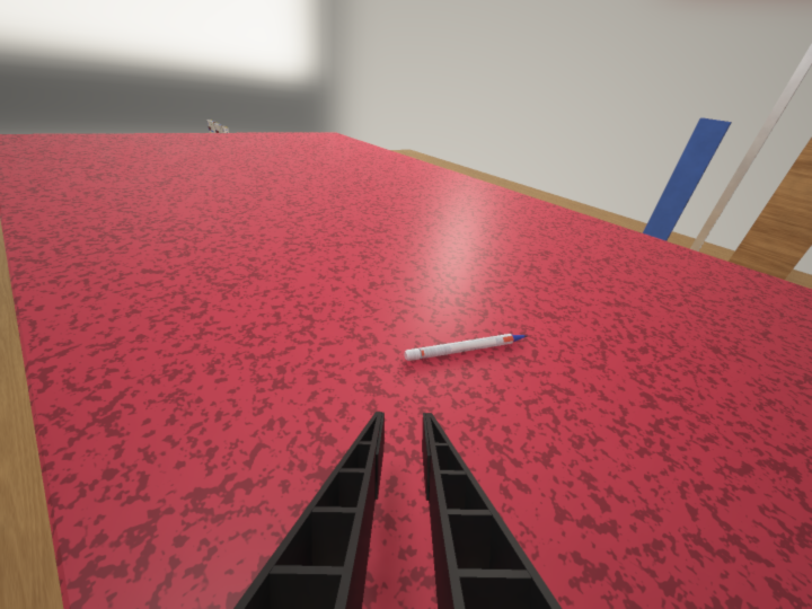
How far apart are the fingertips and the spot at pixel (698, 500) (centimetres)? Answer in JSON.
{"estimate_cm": 14.9}
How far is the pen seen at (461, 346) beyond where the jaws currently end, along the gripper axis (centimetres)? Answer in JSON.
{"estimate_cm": 9.2}
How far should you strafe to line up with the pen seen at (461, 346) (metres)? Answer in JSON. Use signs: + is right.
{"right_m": 0.038}
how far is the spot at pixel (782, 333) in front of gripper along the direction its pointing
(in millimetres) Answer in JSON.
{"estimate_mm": 172}
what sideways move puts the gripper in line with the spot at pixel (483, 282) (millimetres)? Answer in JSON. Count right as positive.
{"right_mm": 73}
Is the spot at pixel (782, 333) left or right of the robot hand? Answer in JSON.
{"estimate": "right"}
